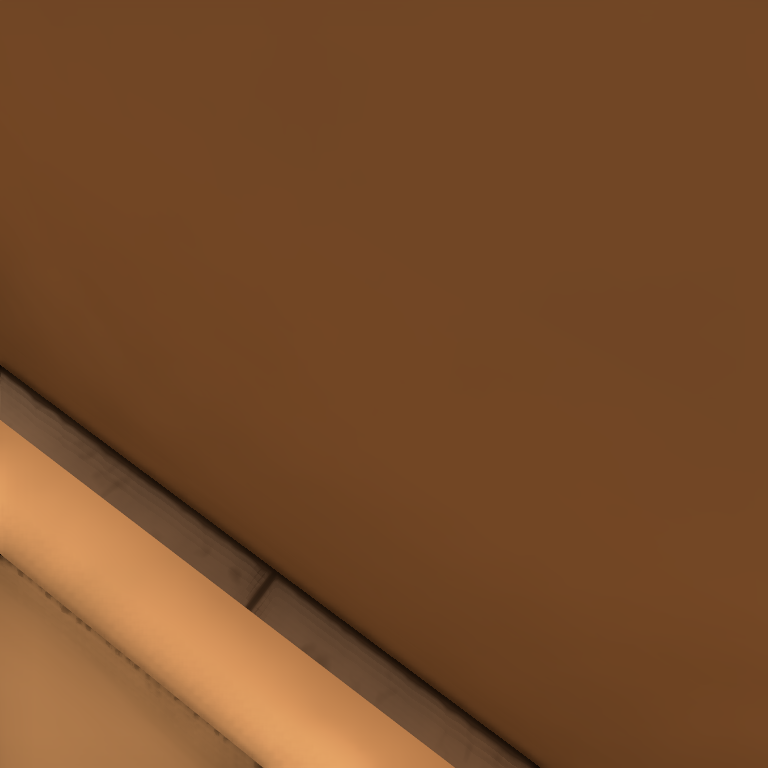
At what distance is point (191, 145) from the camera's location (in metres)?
0.178

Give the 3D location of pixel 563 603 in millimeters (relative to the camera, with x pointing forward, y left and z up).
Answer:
(258, -96, -118)

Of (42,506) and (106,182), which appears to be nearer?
(106,182)

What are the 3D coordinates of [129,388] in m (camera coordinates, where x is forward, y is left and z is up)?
(0.406, 0.215, -0.004)

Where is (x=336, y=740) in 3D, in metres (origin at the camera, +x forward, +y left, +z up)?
(0.492, 0.049, -0.365)

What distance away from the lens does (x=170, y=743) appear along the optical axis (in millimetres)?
217

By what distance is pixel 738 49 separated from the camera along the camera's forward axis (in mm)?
88

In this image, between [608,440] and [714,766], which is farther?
[714,766]

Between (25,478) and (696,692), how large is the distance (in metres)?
0.655

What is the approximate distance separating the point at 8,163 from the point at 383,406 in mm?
243

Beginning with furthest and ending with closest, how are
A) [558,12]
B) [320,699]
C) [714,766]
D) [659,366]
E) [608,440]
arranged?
[320,699], [714,766], [608,440], [659,366], [558,12]

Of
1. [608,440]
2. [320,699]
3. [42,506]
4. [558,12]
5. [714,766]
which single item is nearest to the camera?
[558,12]

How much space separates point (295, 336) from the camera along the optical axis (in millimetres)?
225

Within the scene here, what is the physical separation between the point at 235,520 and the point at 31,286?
285 millimetres

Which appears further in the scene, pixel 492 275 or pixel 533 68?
pixel 492 275

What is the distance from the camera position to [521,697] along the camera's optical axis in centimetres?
39.9

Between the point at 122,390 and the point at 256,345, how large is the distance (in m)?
0.237

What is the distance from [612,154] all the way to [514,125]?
0.94 inches

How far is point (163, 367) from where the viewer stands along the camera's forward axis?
335 millimetres

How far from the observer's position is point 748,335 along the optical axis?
0.120 m

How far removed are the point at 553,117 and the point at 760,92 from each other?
3.8 centimetres

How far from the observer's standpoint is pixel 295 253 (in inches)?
7.36

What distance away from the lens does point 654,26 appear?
0.092 meters
